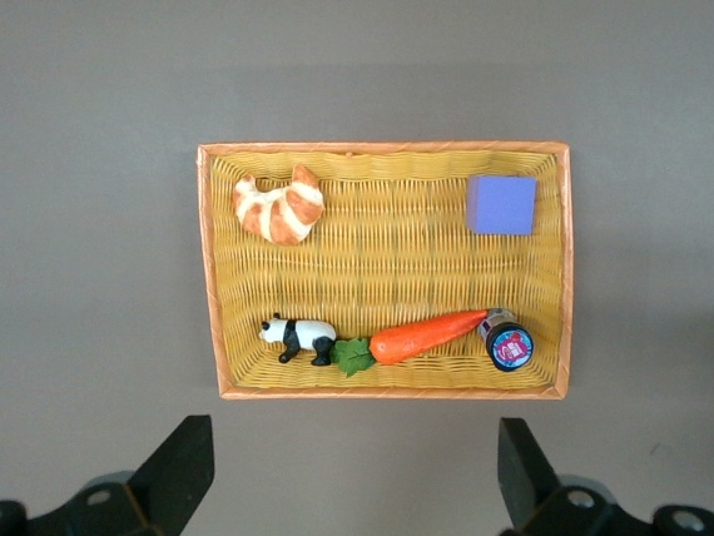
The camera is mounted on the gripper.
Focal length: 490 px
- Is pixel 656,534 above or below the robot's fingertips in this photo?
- Below.
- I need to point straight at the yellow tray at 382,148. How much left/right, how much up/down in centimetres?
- 0.6 centimetres to the right; 15.2 centimetres up.
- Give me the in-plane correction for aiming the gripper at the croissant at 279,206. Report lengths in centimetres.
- 10.7 centimetres to the left; 9.2 centimetres up.
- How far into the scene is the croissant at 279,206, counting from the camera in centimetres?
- 53.2 centimetres.
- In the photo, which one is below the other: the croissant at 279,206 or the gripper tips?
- The gripper tips.
